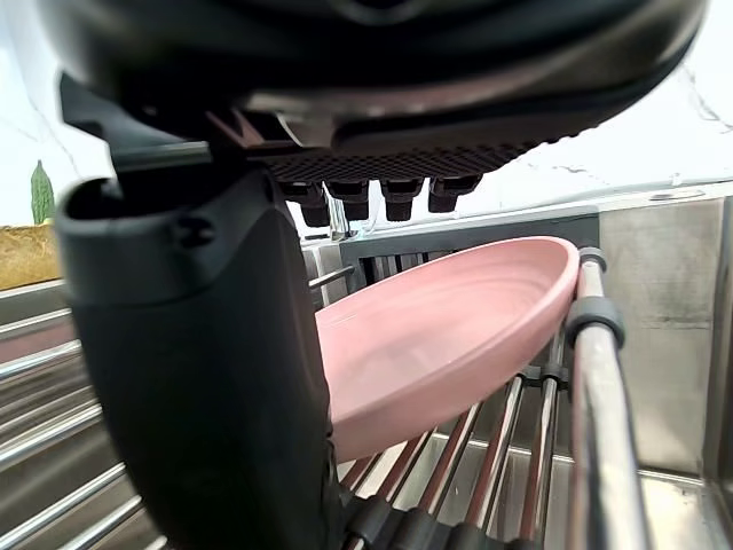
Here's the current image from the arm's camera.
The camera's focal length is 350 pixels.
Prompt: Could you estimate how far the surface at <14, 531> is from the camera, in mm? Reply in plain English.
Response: In this image, the depth of the surface at <14, 531> is roughly 134mm.

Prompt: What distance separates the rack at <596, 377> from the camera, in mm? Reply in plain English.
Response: Along the camera's viewing axis, the rack at <596, 377> is 66mm out.

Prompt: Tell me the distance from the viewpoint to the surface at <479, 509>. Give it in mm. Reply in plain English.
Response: The distance between the lens and the surface at <479, 509> is 152mm.

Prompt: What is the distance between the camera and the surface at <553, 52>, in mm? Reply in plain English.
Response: The z-distance from the camera to the surface at <553, 52> is 42mm.

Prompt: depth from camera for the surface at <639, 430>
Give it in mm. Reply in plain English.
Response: The surface at <639, 430> lies at roughly 246mm from the camera.

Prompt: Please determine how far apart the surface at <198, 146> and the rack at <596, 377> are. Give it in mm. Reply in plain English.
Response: The rack at <596, 377> lies at a distance from the surface at <198, 146> of about 79mm.

